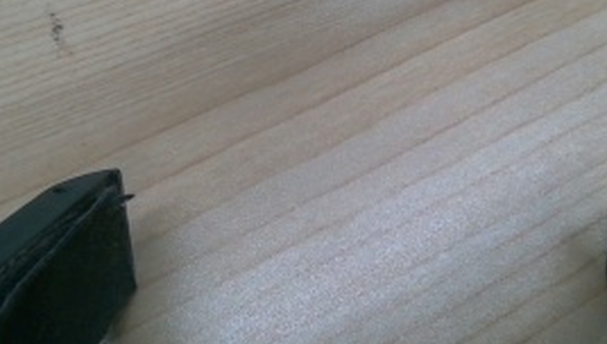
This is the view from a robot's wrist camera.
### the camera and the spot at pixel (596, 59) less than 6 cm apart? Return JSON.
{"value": false}

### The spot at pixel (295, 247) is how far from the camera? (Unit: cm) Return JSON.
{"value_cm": 9.8}

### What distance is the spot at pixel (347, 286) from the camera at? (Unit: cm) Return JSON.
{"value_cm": 9.5}

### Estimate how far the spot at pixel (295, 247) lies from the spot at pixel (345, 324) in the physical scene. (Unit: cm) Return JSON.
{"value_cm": 1.8}

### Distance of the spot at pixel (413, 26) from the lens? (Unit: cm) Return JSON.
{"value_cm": 12.1}

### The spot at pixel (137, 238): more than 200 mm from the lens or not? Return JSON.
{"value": false}

